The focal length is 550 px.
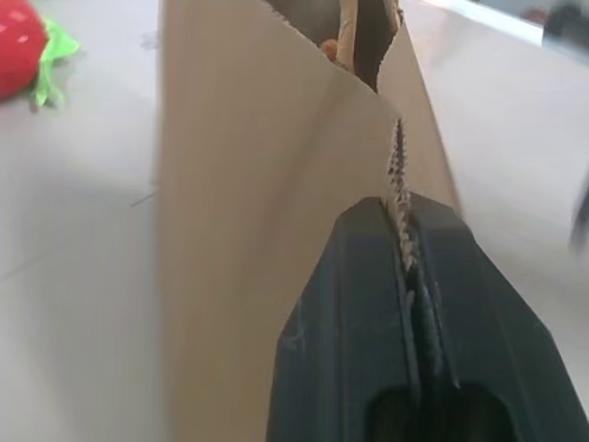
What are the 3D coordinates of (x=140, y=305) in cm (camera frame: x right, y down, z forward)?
(-6.5, 3.6, 24.4)

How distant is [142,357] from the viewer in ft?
0.734

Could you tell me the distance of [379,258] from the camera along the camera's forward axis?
69 mm

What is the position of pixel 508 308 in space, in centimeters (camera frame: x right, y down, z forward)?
(2.5, 1.0, 6.4)

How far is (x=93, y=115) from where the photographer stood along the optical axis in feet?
1.154

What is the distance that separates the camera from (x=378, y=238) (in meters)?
0.072

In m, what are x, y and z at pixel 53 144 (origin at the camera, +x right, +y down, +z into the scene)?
(-0.135, -0.043, 0.322)

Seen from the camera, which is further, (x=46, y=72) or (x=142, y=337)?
(x=46, y=72)

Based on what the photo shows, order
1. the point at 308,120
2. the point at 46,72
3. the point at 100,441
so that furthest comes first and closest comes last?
the point at 46,72 > the point at 100,441 > the point at 308,120

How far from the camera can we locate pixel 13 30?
0.330 metres

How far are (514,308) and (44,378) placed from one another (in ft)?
0.632

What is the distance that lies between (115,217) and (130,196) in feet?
0.061

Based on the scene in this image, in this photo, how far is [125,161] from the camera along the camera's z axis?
32.1 centimetres

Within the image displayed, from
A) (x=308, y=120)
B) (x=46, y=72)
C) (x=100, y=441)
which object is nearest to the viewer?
(x=308, y=120)

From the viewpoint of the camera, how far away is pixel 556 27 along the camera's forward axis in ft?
0.501

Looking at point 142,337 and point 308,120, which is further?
point 142,337

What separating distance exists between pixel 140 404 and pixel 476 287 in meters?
0.172

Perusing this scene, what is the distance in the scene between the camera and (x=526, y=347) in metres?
0.061

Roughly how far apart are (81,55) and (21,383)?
278 mm

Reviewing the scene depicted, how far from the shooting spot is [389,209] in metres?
0.079

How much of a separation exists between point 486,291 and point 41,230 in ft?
0.810
